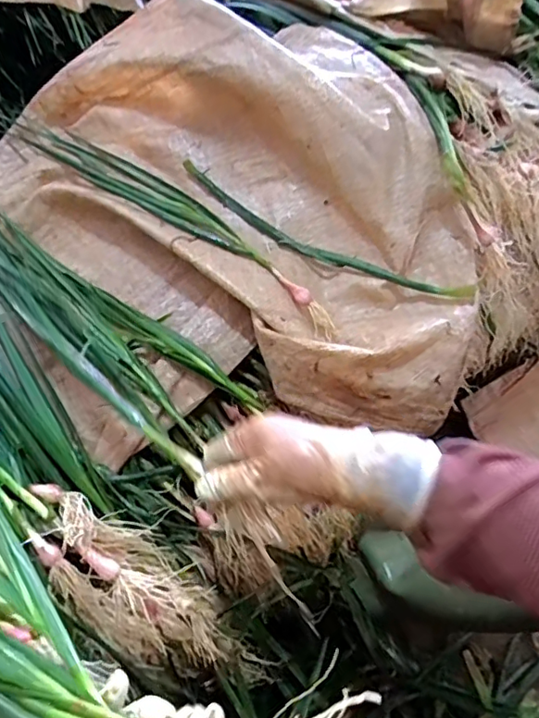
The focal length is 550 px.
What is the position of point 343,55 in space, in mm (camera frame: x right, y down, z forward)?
(73, -300, 546)

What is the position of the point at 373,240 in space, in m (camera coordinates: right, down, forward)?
(0.098, -0.112, 0.519)

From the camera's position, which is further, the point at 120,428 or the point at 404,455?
the point at 120,428

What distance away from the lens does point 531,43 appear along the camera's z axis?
1.940 ft

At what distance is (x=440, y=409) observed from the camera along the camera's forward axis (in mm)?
502

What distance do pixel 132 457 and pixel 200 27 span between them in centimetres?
41.3

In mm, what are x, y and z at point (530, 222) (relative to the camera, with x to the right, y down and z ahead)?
(257, -135, 545)

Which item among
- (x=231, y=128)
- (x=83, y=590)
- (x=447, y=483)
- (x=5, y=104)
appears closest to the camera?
(x=447, y=483)

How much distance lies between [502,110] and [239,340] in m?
0.353

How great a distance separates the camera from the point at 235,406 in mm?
521

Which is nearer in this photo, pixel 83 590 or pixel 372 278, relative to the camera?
pixel 83 590

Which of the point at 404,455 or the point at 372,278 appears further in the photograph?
the point at 372,278

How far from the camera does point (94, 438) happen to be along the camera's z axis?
49.7 cm

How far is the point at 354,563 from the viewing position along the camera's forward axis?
1.999ft

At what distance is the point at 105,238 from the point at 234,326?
17.1 cm

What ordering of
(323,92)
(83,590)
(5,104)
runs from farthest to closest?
(5,104) → (323,92) → (83,590)

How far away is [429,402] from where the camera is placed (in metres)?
0.493

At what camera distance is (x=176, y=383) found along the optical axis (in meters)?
0.508

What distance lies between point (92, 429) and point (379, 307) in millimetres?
290

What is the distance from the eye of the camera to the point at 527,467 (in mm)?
326

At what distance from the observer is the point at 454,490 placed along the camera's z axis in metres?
0.319

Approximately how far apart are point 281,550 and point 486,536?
8.69 inches

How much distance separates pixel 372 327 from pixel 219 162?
0.800 feet
